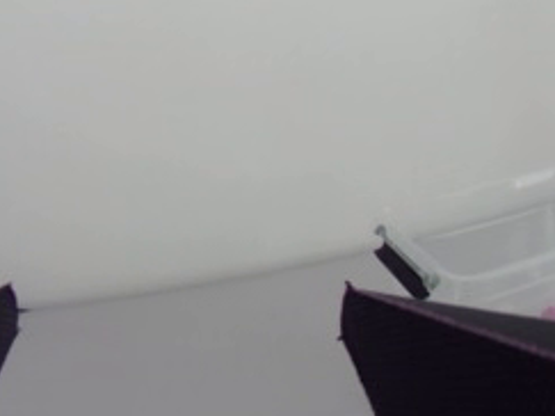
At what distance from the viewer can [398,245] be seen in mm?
426

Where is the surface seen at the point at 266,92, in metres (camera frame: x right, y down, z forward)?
(-0.015, -0.171, 0.761)

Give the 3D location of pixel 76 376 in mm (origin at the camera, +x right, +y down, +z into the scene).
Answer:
(-243, 216, 591)

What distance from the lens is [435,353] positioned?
0.08 meters

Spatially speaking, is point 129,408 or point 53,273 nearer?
point 129,408

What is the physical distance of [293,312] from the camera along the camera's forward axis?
69.5cm

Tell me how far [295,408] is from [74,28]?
595mm

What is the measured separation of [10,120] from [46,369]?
38.0cm

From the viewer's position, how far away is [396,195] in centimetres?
83.9

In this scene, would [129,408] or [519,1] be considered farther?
[519,1]

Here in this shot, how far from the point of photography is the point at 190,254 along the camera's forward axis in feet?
2.65

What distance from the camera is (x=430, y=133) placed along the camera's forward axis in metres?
0.82

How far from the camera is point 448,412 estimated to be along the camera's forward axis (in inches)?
2.82

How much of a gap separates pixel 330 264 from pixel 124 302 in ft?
1.09

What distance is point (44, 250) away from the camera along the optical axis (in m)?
0.77

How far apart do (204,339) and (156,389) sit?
0.11 metres

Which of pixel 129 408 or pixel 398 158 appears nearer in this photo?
pixel 129 408

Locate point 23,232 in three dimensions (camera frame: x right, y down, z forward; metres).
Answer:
(-0.401, 0.043, 0.754)

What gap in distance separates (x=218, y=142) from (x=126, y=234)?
0.664 ft

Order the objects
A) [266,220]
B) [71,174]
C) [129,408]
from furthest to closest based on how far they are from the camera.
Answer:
[266,220] > [71,174] > [129,408]

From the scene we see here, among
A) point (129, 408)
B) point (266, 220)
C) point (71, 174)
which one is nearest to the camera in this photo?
point (129, 408)

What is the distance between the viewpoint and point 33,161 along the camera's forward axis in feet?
2.39

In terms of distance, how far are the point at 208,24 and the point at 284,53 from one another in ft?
0.40
